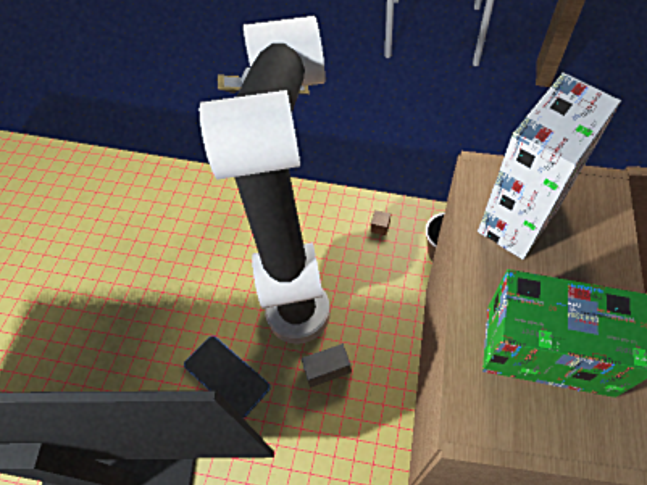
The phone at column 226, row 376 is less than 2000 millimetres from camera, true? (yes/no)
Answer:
yes
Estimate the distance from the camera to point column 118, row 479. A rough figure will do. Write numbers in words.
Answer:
seven hundred seventy millimetres
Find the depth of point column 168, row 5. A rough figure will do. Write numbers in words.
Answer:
two thousand four hundred seventy-four millimetres
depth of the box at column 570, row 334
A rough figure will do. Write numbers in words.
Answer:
four hundred fifteen millimetres
